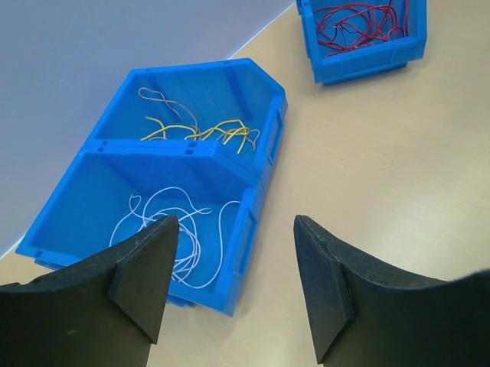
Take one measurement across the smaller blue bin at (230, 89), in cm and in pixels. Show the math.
True span ≈ 25.1 cm
Opposite edges: (118, 90), (282, 129)
Span in pixels = √((282 − 118)² + (129 − 90)²) = 169 px
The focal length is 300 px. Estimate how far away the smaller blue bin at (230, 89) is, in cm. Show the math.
Distance = focal length × true span ÷ span in pixels = 300 × 25.1 ÷ 169 = 44.6 cm
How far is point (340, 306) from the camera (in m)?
0.080
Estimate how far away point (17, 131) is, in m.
0.431
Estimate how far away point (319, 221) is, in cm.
36.3
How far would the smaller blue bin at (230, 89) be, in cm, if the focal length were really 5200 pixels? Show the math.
Distance = focal length × true span ÷ span in pixels = 5200 × 25.1 ÷ 169 = 772.3 cm
